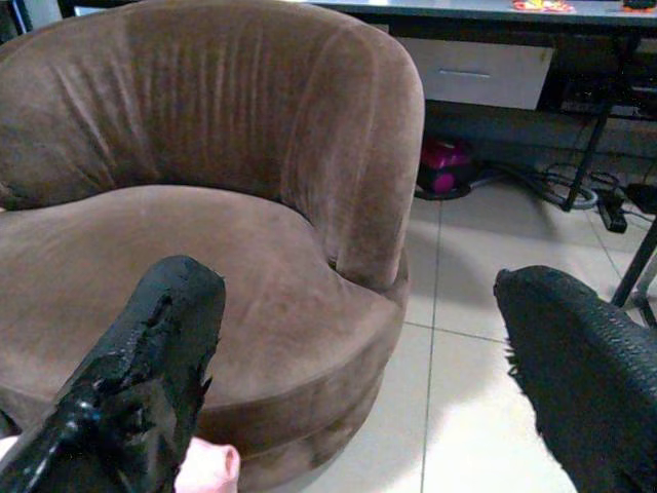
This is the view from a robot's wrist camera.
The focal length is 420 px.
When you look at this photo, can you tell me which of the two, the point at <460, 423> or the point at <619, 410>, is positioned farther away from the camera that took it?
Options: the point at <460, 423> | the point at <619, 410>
the point at <460, 423>
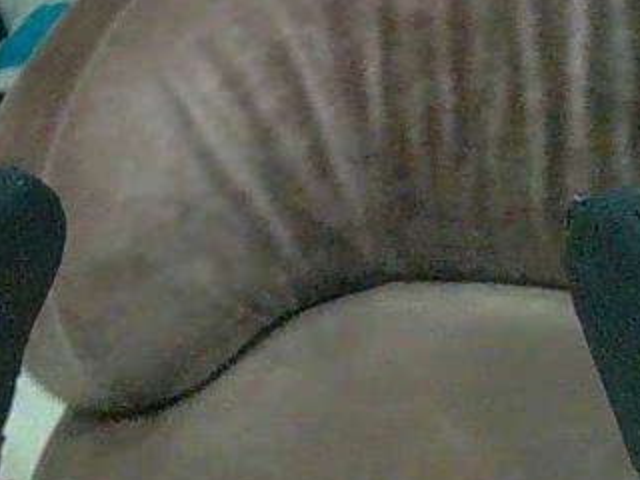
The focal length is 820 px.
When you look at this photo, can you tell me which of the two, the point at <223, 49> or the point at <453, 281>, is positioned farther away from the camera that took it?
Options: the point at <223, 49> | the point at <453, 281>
the point at <453, 281>
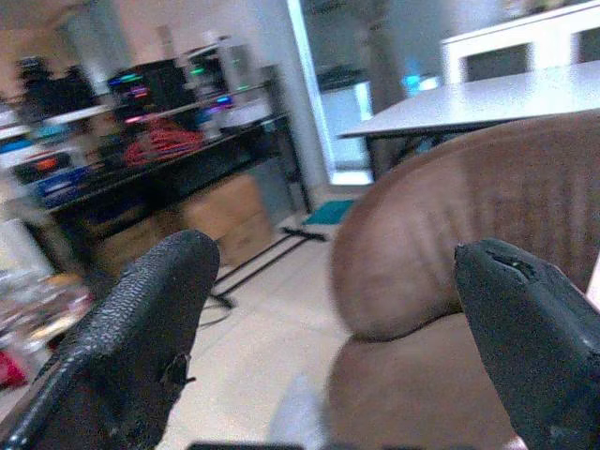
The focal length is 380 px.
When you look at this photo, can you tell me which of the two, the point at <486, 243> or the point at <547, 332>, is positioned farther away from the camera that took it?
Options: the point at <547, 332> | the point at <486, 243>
the point at <486, 243>
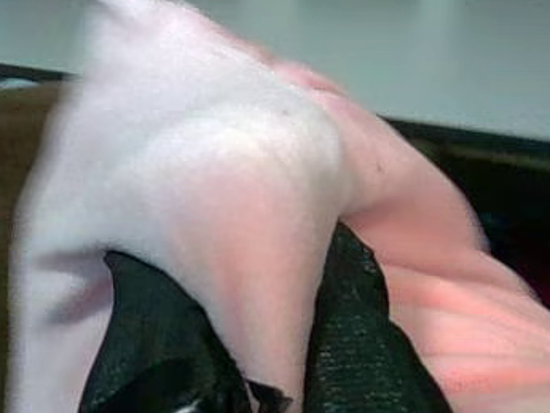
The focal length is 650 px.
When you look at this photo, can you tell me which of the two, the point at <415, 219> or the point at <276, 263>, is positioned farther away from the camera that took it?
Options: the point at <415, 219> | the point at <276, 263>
the point at <415, 219>
